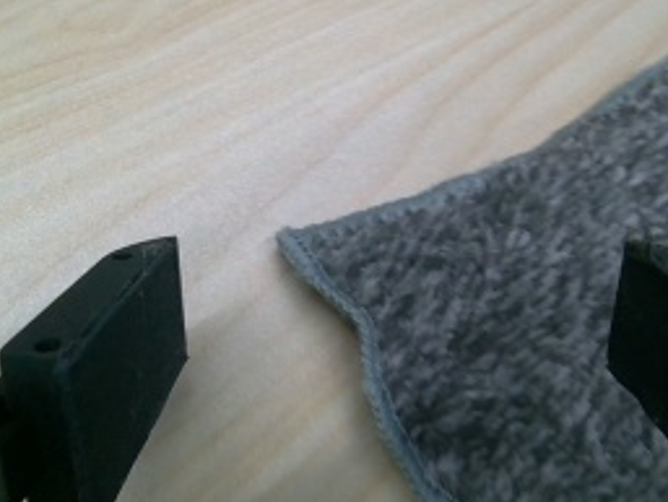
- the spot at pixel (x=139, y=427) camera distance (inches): 3.1
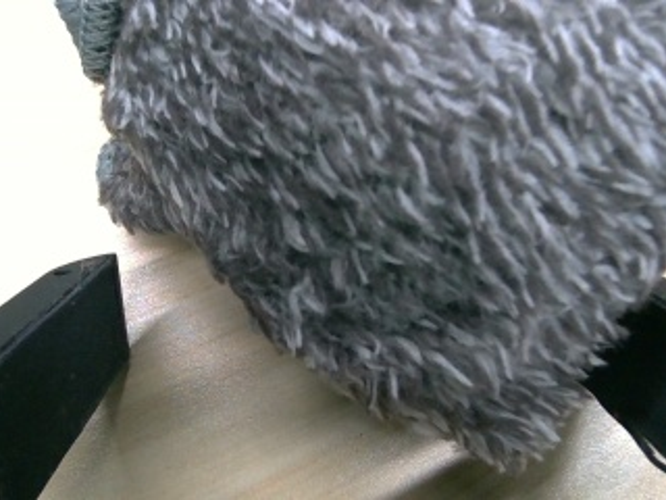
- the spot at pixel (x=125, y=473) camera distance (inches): 3.4
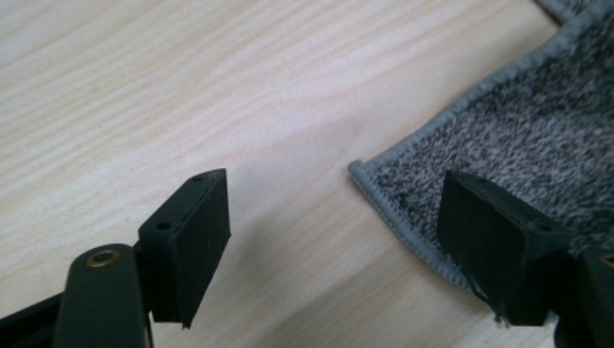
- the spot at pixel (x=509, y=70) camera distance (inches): 5.1
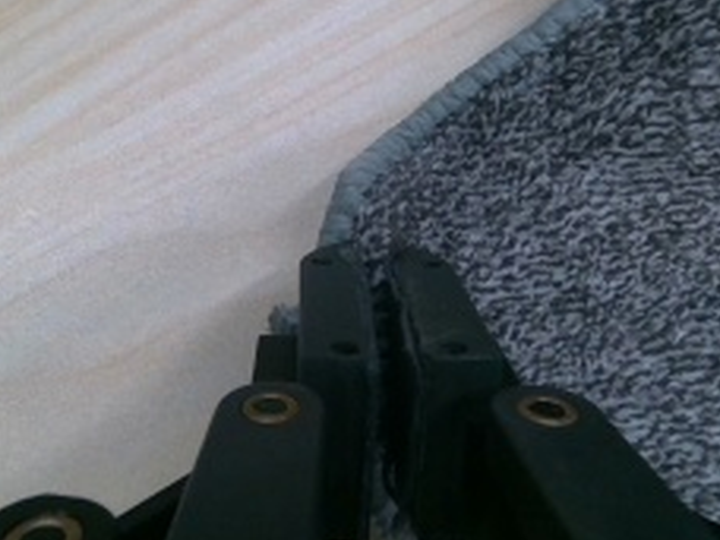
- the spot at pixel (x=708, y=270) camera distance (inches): 4.2
